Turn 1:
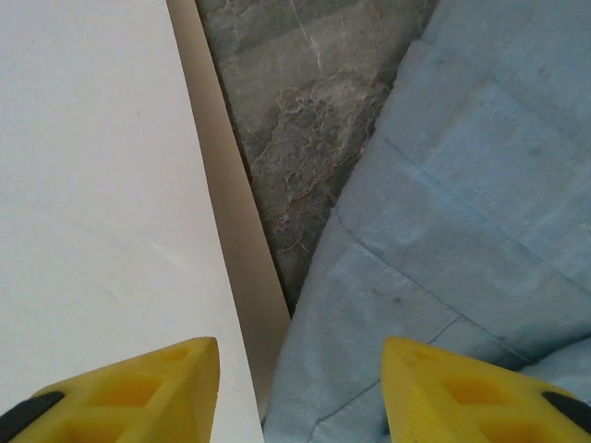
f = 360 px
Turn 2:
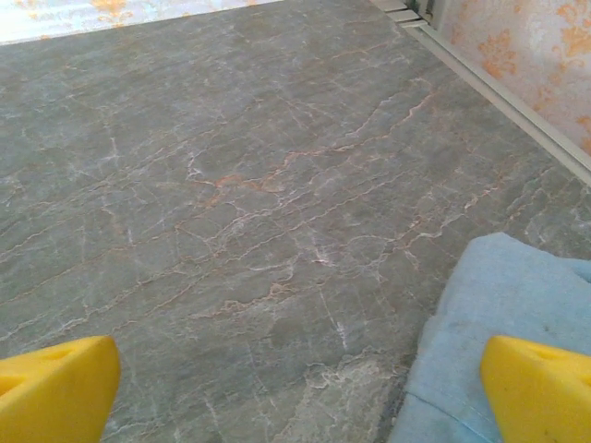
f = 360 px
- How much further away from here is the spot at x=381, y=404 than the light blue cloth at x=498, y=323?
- Subtracting the depth of the light blue cloth at x=498, y=323 from that of the spot at x=381, y=404 gives 30 millimetres.
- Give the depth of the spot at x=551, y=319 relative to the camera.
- The spot at x=551, y=319 has a depth from the camera of 108 millimetres.
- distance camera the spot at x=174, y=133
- The depth of the spot at x=174, y=133 is 255 millimetres.
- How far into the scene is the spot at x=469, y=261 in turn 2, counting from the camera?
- Looking through the camera, the spot at x=469, y=261 in turn 2 is about 137 millimetres away.
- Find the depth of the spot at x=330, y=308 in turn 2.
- The z-distance from the camera to the spot at x=330, y=308 in turn 2 is 169 millimetres.
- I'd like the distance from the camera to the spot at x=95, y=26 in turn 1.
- The spot at x=95, y=26 in turn 1 appears at a camera distance of 139 millimetres.
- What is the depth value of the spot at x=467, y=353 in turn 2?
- The spot at x=467, y=353 in turn 2 has a depth from the camera of 110 millimetres.
